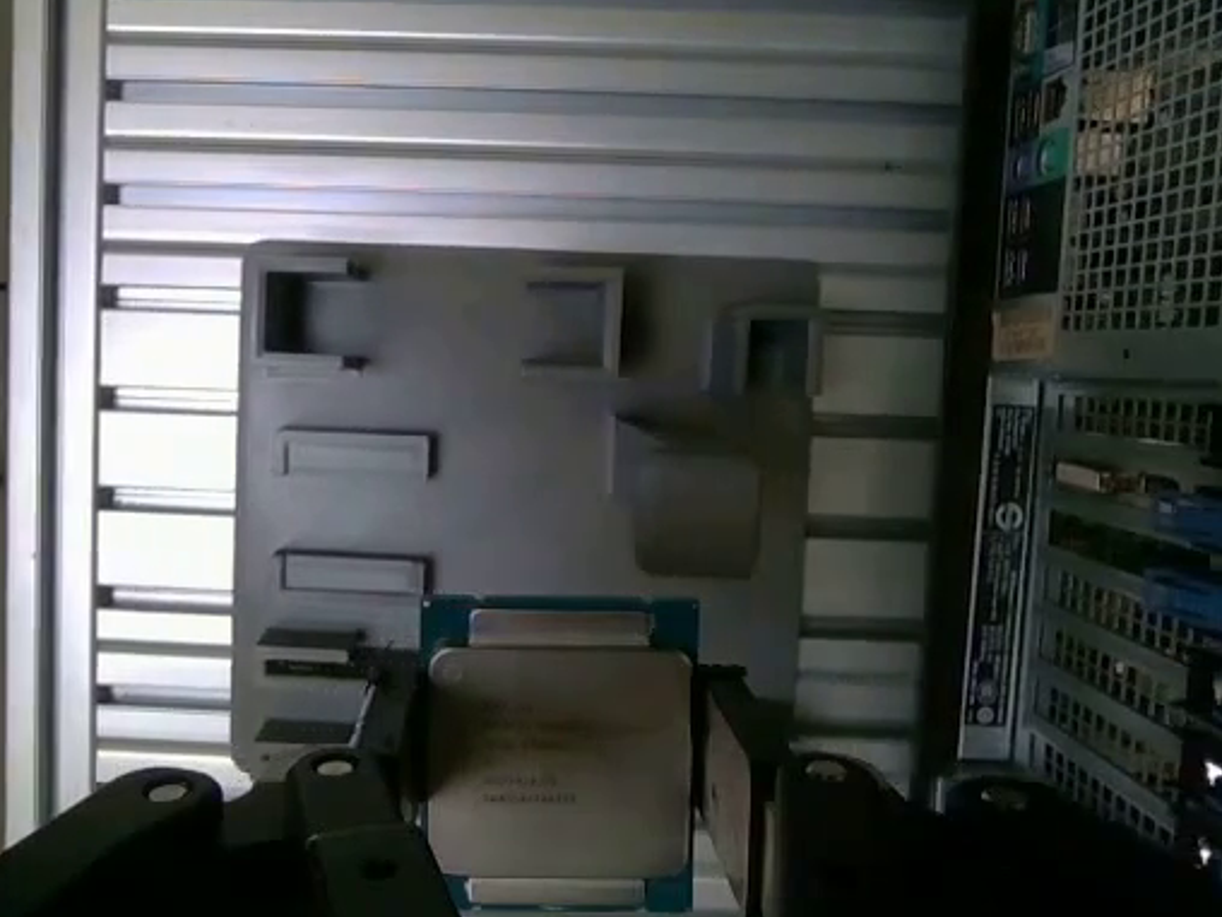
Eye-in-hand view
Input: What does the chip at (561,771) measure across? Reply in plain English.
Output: Roughly 43 mm.
